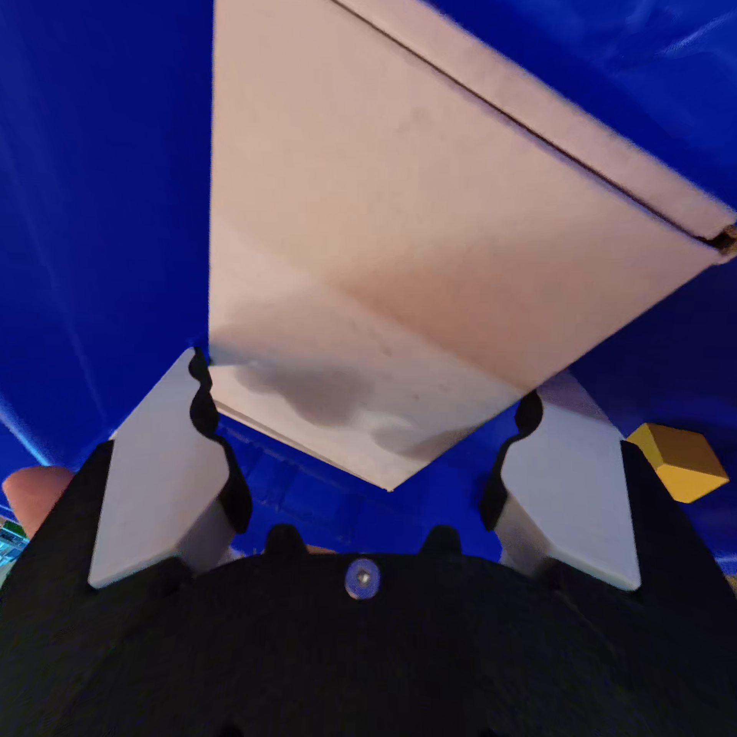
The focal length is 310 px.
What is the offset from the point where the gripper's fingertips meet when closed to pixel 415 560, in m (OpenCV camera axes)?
(0.008, 0.047, -0.100)

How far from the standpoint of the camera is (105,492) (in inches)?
2.65

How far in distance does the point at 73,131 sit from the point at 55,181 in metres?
0.013

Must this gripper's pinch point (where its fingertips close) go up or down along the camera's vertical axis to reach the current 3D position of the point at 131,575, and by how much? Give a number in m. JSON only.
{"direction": "down", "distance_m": 0.051}

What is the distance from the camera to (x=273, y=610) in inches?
1.83

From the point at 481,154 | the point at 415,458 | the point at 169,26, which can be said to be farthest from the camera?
the point at 415,458

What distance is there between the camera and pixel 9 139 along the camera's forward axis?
65 millimetres

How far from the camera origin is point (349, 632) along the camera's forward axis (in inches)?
1.75

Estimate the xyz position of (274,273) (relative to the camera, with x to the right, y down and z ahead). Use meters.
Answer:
(-0.027, -0.027, 0.088)

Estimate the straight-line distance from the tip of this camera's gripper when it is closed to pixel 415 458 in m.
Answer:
0.060

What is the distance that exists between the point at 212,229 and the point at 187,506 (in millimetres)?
70

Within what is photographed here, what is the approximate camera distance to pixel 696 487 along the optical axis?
0.141m

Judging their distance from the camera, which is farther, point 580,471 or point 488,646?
point 580,471

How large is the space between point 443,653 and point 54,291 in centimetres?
13.2

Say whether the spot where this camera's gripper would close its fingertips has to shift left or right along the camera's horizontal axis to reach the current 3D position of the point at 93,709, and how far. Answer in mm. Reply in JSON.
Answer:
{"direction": "left", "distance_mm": 34}

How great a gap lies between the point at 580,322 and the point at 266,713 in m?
0.090

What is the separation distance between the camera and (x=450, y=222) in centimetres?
6.7

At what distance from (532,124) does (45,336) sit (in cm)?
14.2

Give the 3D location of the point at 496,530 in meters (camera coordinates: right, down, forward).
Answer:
(0.030, 0.038, 0.072)

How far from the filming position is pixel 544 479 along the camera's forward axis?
0.071 meters

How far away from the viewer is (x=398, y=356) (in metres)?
0.096

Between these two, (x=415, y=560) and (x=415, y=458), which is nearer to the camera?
(x=415, y=560)

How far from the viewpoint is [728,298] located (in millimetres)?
111

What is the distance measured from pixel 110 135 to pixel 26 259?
0.039 metres

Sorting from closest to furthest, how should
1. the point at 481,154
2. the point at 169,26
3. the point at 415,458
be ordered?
the point at 481,154 < the point at 169,26 < the point at 415,458

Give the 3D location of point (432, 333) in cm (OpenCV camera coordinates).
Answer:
(1.8, -1.0, 8.7)
